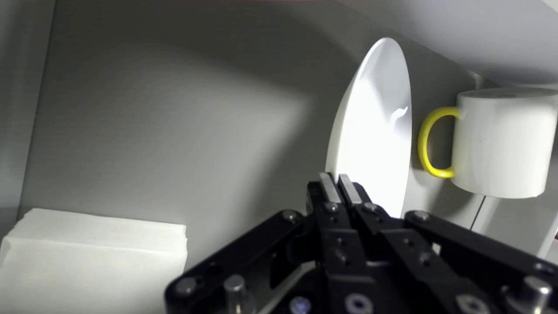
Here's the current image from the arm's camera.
depth excess of the yellow handle seen at x=425, y=139 over the spot at pixel x=90, y=66:
11 cm
greater camera distance (the spot at pixel x=261, y=243, the spot at pixel x=100, y=118):
The spot at pixel x=100, y=118
front-most of the spot at pixel x=96, y=79, the spot at pixel x=239, y=104:
The spot at pixel x=96, y=79
depth of the spot at pixel x=273, y=257:
10 cm
